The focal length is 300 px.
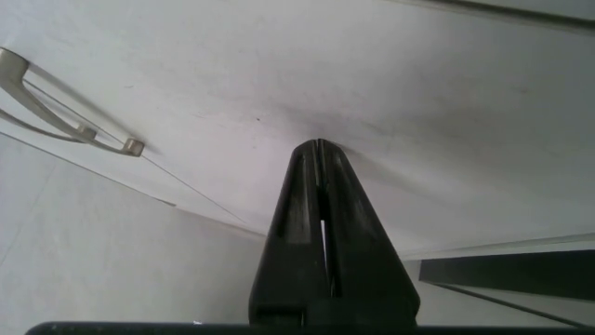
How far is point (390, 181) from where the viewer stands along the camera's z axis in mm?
192

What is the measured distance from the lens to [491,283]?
488 millimetres

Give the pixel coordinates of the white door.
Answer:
[437,102]

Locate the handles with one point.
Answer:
(44, 111)

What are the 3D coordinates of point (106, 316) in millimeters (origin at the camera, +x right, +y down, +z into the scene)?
(-546, 432, 869)

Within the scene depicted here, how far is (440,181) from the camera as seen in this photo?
0.17 metres

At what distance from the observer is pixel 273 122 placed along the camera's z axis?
16.8 centimetres

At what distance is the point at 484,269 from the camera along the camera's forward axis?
1.697 feet

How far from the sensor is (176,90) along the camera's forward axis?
0.17 meters

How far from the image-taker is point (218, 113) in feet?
0.59

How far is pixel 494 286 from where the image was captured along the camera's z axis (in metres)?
0.48
